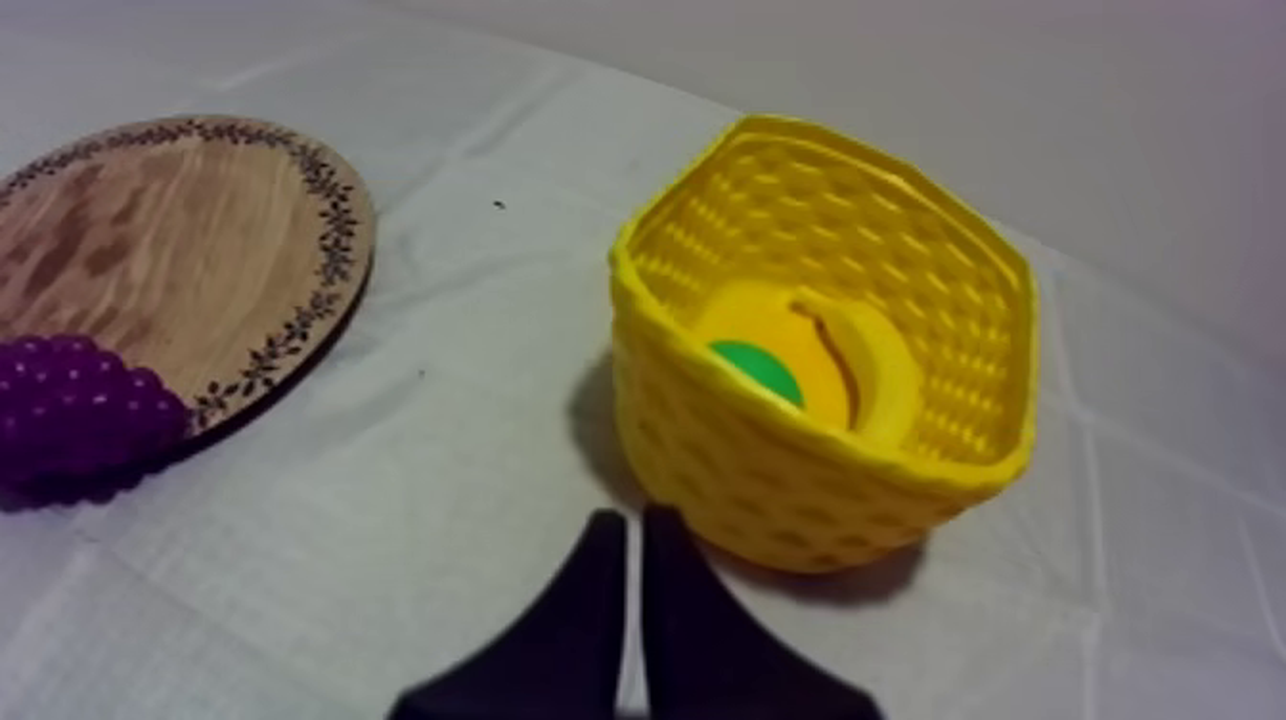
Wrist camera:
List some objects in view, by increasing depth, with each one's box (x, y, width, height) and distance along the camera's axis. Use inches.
1. purple grape bunch: [0, 335, 188, 153]; 8.5 in
2. round wooden board: [0, 117, 375, 318]; 13.9 in
3. green ball: [710, 341, 94, 67]; 15.2 in
4. yellow basket: [610, 117, 427, 456]; 15.7 in

